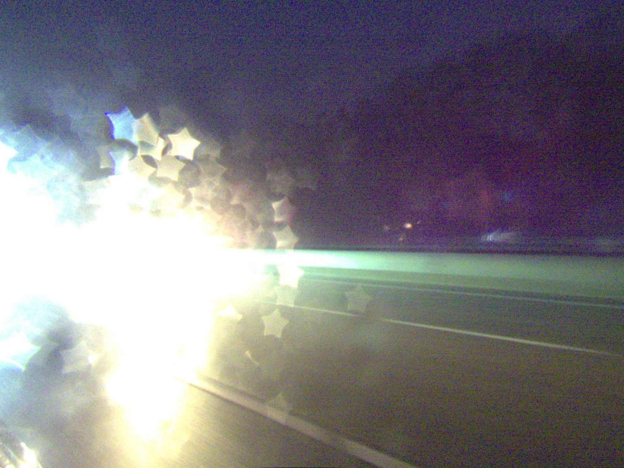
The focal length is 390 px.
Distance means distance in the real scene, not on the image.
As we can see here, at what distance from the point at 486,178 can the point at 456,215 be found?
4543 millimetres

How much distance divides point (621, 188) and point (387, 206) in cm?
2285

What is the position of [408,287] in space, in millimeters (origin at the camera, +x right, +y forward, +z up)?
(2945, 11829, -1579)

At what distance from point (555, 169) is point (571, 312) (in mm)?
35305

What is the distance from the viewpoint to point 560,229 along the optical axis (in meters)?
32.9

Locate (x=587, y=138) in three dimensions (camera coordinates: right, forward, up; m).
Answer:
(31.72, 45.22, 10.67)

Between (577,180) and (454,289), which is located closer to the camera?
(454,289)

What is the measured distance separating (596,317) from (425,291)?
3700 mm

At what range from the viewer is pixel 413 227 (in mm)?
42275

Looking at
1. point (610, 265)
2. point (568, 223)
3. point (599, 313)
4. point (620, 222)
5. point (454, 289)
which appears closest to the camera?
point (599, 313)

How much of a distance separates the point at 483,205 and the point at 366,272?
3113 centimetres

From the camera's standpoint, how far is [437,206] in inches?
1664

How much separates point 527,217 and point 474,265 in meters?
28.1

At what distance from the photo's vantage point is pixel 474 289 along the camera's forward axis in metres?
10.7

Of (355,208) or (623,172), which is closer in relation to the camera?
(623,172)

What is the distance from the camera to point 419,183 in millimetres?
53061

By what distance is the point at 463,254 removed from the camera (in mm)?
11142

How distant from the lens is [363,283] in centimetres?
1178

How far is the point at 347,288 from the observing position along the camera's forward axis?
35.3 ft

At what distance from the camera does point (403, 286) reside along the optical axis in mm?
12023

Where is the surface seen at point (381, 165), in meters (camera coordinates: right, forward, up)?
(11.50, 64.05, 10.89)

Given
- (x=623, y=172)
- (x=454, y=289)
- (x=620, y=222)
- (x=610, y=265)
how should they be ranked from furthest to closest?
(x=623, y=172) → (x=620, y=222) → (x=454, y=289) → (x=610, y=265)

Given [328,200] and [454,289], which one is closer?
[454,289]
